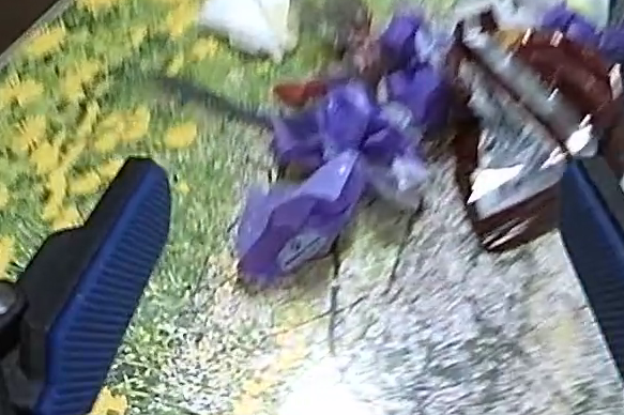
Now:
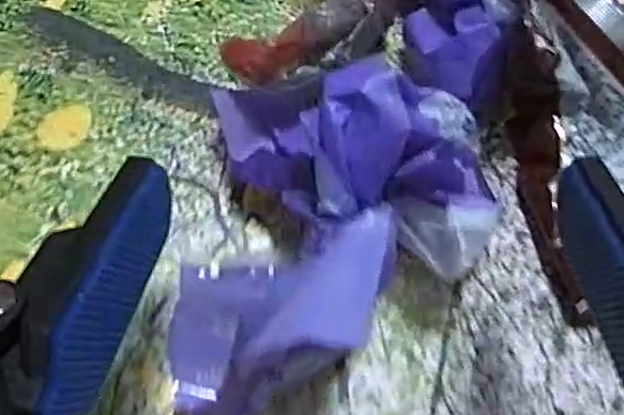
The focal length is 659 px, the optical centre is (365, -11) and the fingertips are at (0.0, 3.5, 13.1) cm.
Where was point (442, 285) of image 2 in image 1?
[400, 221]
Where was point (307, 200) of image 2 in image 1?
[317, 158]
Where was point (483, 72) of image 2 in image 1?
[430, 105]
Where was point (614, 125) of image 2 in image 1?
[517, 138]
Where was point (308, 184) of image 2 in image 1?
[319, 152]
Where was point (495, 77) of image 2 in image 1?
[440, 110]
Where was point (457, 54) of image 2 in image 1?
[413, 94]
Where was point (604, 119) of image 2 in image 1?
[511, 134]
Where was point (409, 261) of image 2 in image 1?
[372, 194]
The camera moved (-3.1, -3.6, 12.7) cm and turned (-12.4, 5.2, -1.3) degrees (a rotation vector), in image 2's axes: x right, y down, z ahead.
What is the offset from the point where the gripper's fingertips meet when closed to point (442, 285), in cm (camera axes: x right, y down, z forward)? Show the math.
Same point in image 1: (400, 221)
Lens distortion: noticeable, but triangulation still works here
With the camera's turn undone = (400, 221) rotated by (12.4, -5.2, 1.3) degrees = (336, 70)
Shift in y = 70 - 285 = -215 px
Pixels from centre = 70 - (-11) = 81 px
Depth = (focal length × move down - pixels from centre × move ahead) / shift = (659 × (-3.6) - 81 × 12.7) / (-215) = (-2372.4 - 1028.7) / (-215) = -3401.1 / (-215) = 15.8 cm
Right of the camera ≈ 2.0 cm
Down from the camera ≈ 7.7 cm
From the fingertips = (right, down, depth) - fingertips = (2.0, 7.7, 15.8) - (0.0, 3.5, 13.1) = (2.0, 4.2, 2.7) cm
Would the fingertips close on that exact spot? no
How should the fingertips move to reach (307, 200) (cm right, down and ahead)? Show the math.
Same point in image 1: (317, 158)
Lens distortion: small
With the camera's turn undone = (317, 158) rotated by (12.4, -5.2, 1.3) degrees = (256, 11)
Shift in y = 11 - 200 = -189 px
Pixels from centre = 11 - (-11) = 22 px
Depth = (focal length × move down - pixels from centre × move ahead) / shift = (659 × (-3.6) - 22 × 12.7) / (-189) = (-2372.4 - 279.4) / (-189) = -2651.8 / (-189) = 14.0 cm
Right of the camera ≈ -1.3 cm
Down from the camera ≈ 4.7 cm
From the fingertips = (right, down, depth) - fingertips = (-1.3, 4.7, 14.0) - (0.0, 3.5, 13.1) = (-1.3, 1.2, 0.9) cm
Would the fingertips close on that exact spot? maybe
